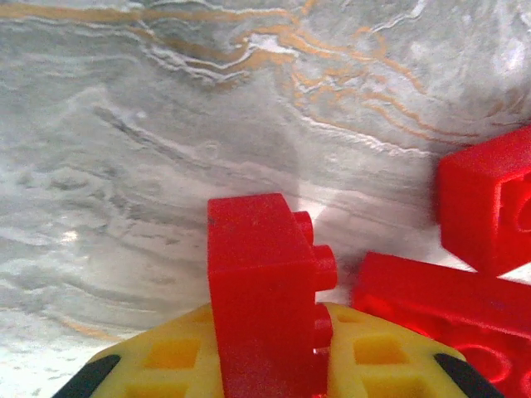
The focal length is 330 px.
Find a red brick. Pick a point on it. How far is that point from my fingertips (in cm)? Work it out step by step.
Where the fingertips would meet: pixel (274, 321), depth ~ 9.3 cm
Red brick: pixel (263, 274), depth ~ 5.8 cm
Ahead = object depth - fingertip depth = 5.8 - 9.3 = -3.5 cm
Right of the fingertips ~ -0.2 cm
Down from the fingertips ~ -2.2 cm
Straight-line distance = sqrt(ahead**2 + right**2 + down**2) = sqrt((-3.5)**2 + (-0.2)**2 + (-2.2)**2) = 4.1 cm
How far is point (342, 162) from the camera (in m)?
0.089
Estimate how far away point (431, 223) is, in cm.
10.7
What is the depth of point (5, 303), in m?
0.078
